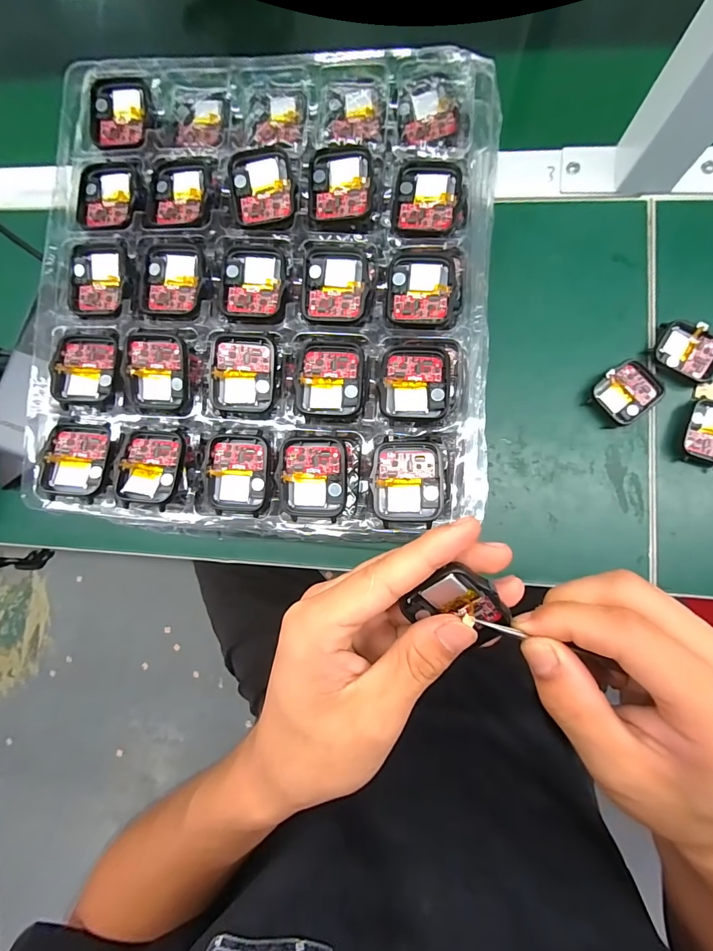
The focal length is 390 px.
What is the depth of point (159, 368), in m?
0.226
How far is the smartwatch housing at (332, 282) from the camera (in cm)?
22.6
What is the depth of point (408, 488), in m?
0.208
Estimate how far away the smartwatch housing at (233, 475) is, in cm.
22.5
